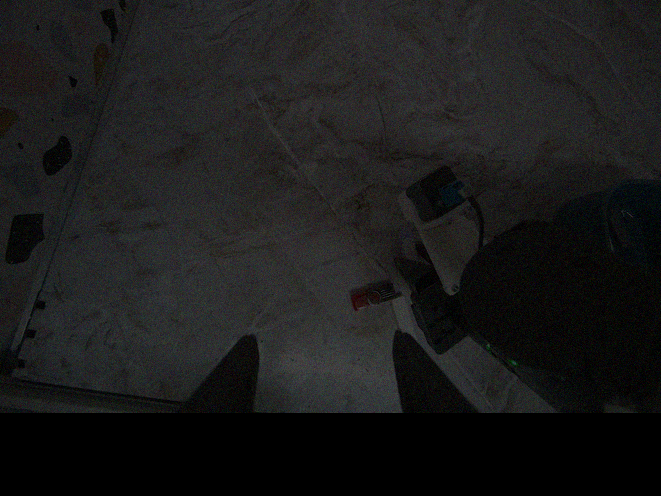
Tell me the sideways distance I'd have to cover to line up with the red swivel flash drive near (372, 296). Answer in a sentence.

Seen from the wrist camera, the red swivel flash drive near (372, 296) is offset from the fingertips by 2.2 in right.

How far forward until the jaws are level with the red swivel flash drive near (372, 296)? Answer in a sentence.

For the fingertips to be even with the red swivel flash drive near (372, 296), the arm must advance 5.7 in.

